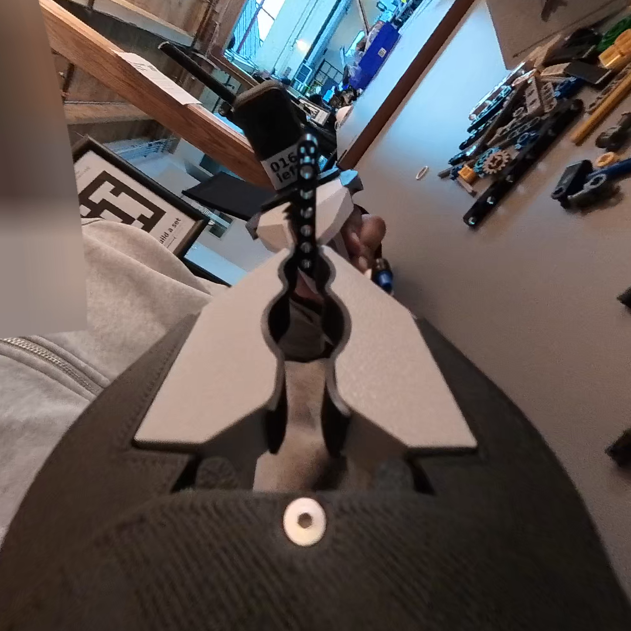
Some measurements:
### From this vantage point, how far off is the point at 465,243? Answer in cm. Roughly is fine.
23 centimeters

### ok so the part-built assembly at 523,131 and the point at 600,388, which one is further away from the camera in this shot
The part-built assembly at 523,131

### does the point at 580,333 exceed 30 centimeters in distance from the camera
No

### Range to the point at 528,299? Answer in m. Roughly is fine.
0.16 meters

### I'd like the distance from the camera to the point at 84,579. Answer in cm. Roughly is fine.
5 centimeters

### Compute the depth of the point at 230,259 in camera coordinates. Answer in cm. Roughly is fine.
466 centimeters

